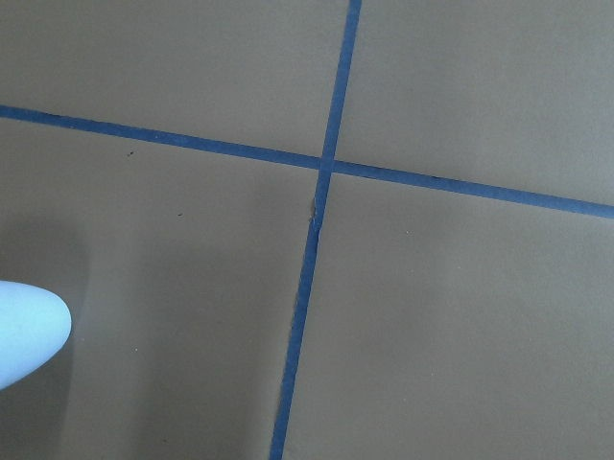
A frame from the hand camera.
### Roughly how far is pixel (557, 370) from pixel (162, 124) in the actual scene?
A. 76 cm B. 18 cm C. 37 cm D. 155 cm
C

### Does the gap between the lens and pixel (93, 418) exceed 60 cm?
A. No B. Yes
A

### Based on this photo, what's the distance between pixel (400, 99) and pixel (234, 154)?
A. 44 cm B. 21 cm C. 14 cm D. 30 cm
C

### Pixel (468, 16) and pixel (93, 418): distance?
A. 45 cm B. 24 cm
A

### Compute the depth of pixel (234, 154) in camera coordinates.
A. 19 cm B. 36 cm
B

### For this image, determine the depth of pixel (468, 16).
A. 8 cm B. 37 cm C. 18 cm D. 77 cm
B

